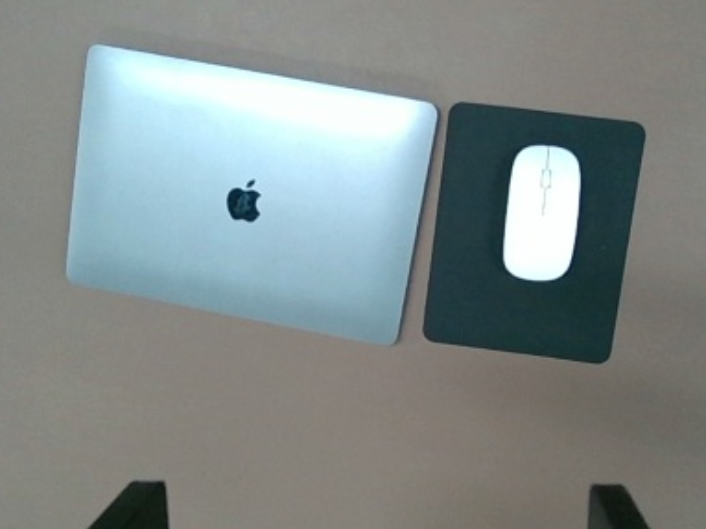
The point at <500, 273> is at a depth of 60.8 centimeters.
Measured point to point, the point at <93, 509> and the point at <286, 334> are 26.1 centimeters apart.
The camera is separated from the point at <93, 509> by 70.9 centimeters.
